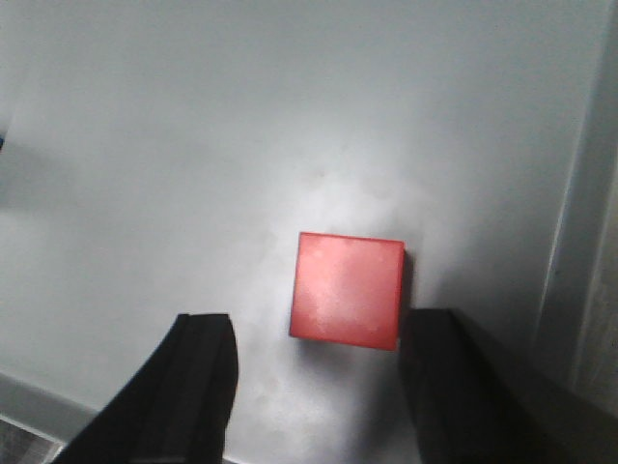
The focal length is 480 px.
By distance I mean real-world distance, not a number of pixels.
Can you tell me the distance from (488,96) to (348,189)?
2.67 inches

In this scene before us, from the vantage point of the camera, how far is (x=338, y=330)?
0.15 metres

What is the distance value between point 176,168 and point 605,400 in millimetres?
191

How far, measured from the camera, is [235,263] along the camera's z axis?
20.6cm

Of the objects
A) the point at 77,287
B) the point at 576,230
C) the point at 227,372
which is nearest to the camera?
the point at 227,372

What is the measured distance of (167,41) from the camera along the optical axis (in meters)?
0.23

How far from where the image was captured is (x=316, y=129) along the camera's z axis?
206 millimetres

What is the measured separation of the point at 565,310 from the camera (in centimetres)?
17.2

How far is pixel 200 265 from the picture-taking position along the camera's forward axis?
0.21 meters

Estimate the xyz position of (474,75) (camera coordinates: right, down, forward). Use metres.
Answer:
(0.068, -0.058, 0.197)

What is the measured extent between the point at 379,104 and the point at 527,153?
0.06 metres

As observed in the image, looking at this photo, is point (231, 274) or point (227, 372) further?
point (231, 274)

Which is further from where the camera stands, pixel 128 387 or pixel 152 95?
pixel 152 95

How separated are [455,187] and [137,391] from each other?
0.14m

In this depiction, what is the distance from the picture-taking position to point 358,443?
0.19 metres

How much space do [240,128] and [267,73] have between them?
0.03 metres

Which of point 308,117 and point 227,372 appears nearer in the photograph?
point 227,372

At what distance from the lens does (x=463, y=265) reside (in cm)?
18.8

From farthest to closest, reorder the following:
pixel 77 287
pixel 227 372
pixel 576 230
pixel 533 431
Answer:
1. pixel 77 287
2. pixel 576 230
3. pixel 227 372
4. pixel 533 431

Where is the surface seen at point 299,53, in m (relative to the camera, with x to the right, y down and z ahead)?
(-0.004, -0.072, 0.212)

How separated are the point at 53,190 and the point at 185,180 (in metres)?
0.07

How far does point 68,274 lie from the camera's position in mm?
221

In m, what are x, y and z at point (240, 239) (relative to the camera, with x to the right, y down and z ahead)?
(-0.030, 0.010, 0.207)
